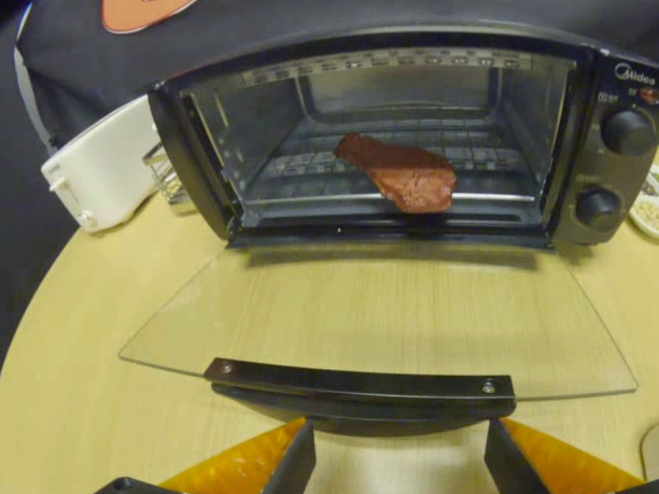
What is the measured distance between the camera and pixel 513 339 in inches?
7.86

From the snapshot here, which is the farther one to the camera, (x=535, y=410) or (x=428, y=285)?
(x=428, y=285)

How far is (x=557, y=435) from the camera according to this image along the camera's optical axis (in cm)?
13.8

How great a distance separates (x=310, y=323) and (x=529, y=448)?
181mm

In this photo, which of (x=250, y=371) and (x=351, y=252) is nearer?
(x=250, y=371)

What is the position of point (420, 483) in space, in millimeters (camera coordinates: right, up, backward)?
(43, -147, -141)

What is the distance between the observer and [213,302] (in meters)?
0.290

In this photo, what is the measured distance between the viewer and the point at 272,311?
0.266 m

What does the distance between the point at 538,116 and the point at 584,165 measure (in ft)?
0.237

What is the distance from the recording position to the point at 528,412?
0.513 ft

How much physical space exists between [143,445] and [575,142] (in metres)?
0.392

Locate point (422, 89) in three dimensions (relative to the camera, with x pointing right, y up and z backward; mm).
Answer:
(103, 232, -384)

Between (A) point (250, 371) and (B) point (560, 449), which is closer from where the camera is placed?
(B) point (560, 449)

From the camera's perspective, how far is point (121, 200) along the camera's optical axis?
43.4cm

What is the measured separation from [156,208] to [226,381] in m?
0.387

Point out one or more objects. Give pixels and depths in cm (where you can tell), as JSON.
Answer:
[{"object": "white appliance", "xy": [102, 163]}, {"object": "toaster oven", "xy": [619, 103], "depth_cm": 13.4}]

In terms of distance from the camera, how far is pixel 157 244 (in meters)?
0.390

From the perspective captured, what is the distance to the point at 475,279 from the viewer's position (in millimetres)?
250
